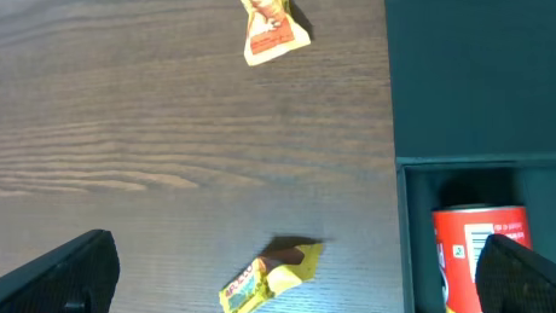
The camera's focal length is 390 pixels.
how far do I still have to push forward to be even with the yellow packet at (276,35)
Around 305 millimetres.
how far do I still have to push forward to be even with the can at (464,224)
Around 143 millimetres.
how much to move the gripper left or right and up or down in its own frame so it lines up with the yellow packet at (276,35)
Left 18 millimetres, down 28 millimetres.
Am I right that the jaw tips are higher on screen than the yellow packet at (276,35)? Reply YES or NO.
NO.
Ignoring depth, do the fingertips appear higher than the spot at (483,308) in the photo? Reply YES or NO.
YES.
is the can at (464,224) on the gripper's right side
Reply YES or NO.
YES.
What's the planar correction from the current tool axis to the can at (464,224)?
Right 120 millimetres, down 119 millimetres.
